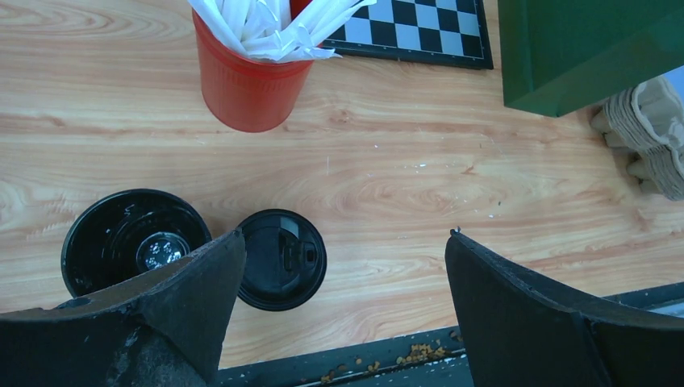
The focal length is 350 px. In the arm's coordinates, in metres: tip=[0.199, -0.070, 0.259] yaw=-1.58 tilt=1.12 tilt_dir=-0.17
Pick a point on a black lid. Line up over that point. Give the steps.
Black lid: at (285, 249)
Spot straight below the gripper: (283, 253)
Gap right in the image ≈ 0.002 m
Gap up in the image ≈ 0.004 m
Image right, in the arm's axes = (cos(yaw), sin(yaw)) = (cos(-1.58), sin(-1.58)) = (-0.009, -1.000)
Image up, in the arm's axes = (-sin(yaw), cos(yaw)) = (1.000, -0.009)
Move = gap right × image right + gap up × image up = 0.002 × (-0.009, -1.000) + 0.004 × (1.000, -0.009) = (0.004, -0.002) m
New position = tip + move = (0.199, -0.070) + (0.004, -0.002) = (0.203, -0.072) m
Distance to move = √(0.004² + (-0.002)²) = 0.004 m
Already lined up (within 0.02 m)? 0.004 < 0.02, so yes
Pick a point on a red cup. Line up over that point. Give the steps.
Red cup: at (250, 89)
Spot straight below the gripper: (283, 253)
Gap right in the image ≈ -0.040 m
Gap up in the image ≈ 0.136 m
Image right, in the arm's axes = (cos(yaw), sin(yaw)) = (cos(-1.58), sin(-1.58)) = (-0.009, -1.000)
Image up, in the arm's axes = (-sin(yaw), cos(yaw)) = (1.000, -0.009)
Move = gap right × image right + gap up × image up = -0.040 × (-0.009, -1.000) + 0.136 × (1.000, -0.009) = (0.136, 0.039) m
New position = tip + move = (0.199, -0.070) + (0.136, 0.039) = (0.335, -0.031) m
Distance to move = √(0.136² + 0.039²) = 0.141 m
Already lined up (within 0.02 m)? 0.141 ≥ 0.02, so no
